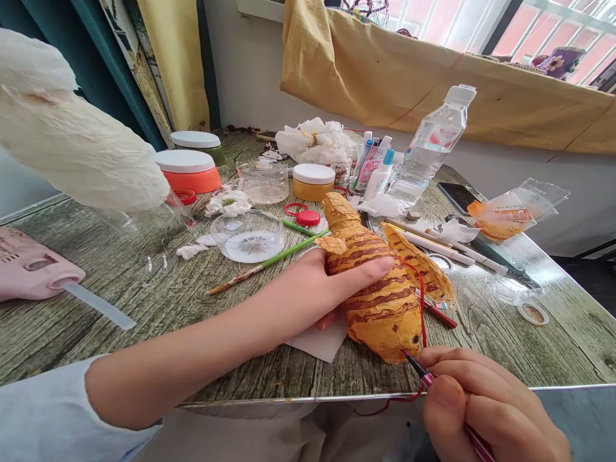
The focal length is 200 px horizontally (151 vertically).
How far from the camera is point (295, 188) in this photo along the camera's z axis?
339 millimetres

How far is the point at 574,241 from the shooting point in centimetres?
86.8

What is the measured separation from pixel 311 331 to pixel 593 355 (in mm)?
289

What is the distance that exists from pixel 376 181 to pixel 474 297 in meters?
0.251

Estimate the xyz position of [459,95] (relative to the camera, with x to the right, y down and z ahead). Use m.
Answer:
(0.173, -0.210, 0.200)

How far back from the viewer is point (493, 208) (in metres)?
0.254

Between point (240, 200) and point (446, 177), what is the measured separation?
52.3 centimetres

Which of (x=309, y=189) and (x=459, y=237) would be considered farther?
(x=309, y=189)

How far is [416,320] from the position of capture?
0.137 meters

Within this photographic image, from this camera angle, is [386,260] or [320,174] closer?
[386,260]

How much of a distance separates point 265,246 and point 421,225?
0.241m

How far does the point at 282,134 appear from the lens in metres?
0.362

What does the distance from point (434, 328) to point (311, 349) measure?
0.116 meters

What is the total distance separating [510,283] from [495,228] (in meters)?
0.119

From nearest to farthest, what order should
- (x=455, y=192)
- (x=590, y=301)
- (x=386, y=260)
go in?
1. (x=386, y=260)
2. (x=590, y=301)
3. (x=455, y=192)

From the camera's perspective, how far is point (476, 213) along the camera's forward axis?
10.62 inches

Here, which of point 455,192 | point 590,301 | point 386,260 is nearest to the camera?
point 386,260

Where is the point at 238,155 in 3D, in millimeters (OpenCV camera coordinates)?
(-133, -205, 465)

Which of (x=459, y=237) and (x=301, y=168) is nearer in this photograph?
(x=459, y=237)

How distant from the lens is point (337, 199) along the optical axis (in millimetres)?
197

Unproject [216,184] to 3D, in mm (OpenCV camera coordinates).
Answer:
(-129, -92, 347)

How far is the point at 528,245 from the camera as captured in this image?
276mm

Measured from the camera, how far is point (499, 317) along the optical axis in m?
0.178
